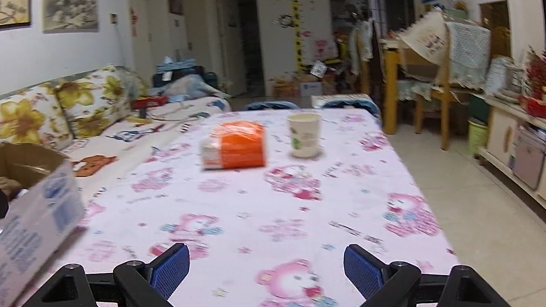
- Check this for me: is the orange tissue pack wider than 20 centimetres?
A: No
B: Yes
- A
- Compared to the box @ 306,88, which way vertically is the orange tissue pack in the image, down or up?
A: down
B: up
- A
- If the robot picked up the orange tissue pack and set it down at the box @ 306,88, would the object move farther from the camera or closer to the camera?
A: closer
B: farther
- B
- Imagine the robot picked up the paper cup and placed it at the box @ 306,88. Would it have moved the object closer to the camera or farther from the camera?
A: closer
B: farther
- B
